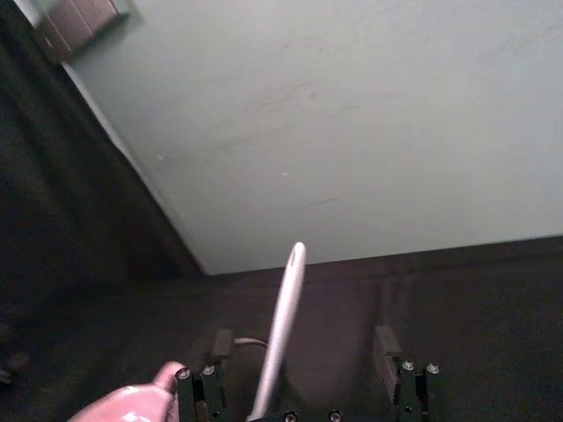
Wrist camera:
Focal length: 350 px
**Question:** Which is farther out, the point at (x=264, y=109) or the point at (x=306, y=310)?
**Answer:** the point at (x=264, y=109)

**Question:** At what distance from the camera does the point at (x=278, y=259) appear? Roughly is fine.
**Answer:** 96 centimetres

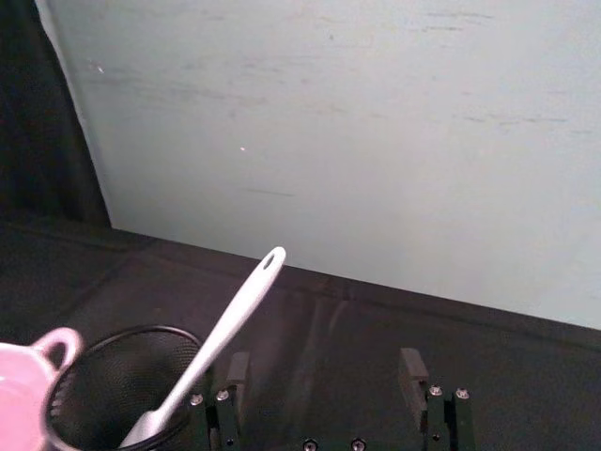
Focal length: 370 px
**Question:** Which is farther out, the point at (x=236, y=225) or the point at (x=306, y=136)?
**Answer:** the point at (x=236, y=225)

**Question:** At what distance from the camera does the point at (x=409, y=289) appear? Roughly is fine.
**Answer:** 80 centimetres

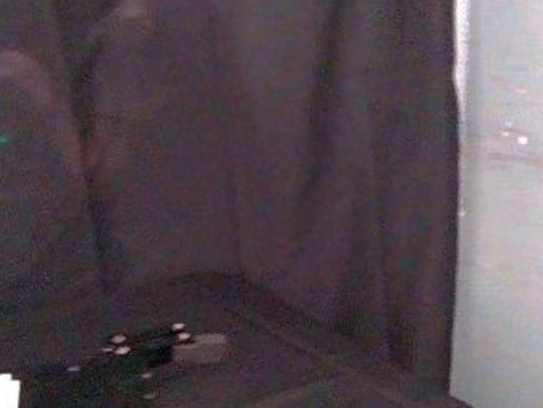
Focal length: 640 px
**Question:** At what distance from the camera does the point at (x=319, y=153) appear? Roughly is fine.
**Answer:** 88 centimetres

